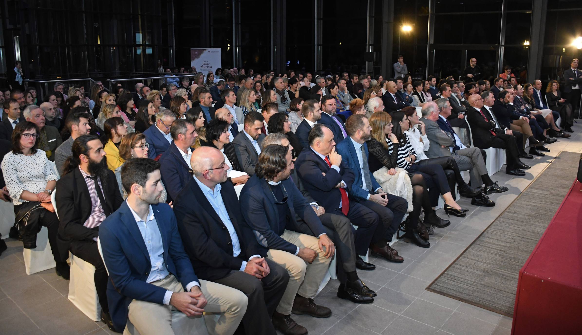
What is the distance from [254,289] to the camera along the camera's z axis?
2.94 m

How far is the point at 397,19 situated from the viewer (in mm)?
16938

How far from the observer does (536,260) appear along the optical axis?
279cm

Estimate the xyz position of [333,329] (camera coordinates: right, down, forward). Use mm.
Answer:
(306, 1160, 3379)

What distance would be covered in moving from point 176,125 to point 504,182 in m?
5.11

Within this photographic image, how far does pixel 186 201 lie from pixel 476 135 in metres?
5.52

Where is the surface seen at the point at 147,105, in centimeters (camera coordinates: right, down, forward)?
(-194, -84, 638)

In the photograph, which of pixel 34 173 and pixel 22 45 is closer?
pixel 34 173

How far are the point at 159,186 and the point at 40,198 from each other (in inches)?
76.8

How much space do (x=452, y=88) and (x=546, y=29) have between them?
6.81 m

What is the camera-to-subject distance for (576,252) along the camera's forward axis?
285 cm

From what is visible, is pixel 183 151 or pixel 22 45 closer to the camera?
pixel 183 151

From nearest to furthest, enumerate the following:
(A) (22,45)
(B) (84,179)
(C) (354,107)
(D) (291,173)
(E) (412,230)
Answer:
(B) (84,179), (D) (291,173), (E) (412,230), (C) (354,107), (A) (22,45)

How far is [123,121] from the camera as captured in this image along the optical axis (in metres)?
4.82

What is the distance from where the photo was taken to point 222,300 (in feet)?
9.35

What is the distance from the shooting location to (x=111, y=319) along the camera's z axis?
314 centimetres

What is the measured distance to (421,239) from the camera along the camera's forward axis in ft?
16.1

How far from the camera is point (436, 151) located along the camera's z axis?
6.00m

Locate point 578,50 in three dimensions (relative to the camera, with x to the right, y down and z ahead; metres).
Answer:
(8.24, -3.35, 13.49)

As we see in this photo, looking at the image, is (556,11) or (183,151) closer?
(183,151)

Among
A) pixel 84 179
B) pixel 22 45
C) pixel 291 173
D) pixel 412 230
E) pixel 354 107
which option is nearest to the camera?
pixel 84 179

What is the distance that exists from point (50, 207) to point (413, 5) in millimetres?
15192

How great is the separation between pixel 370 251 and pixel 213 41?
15.9m
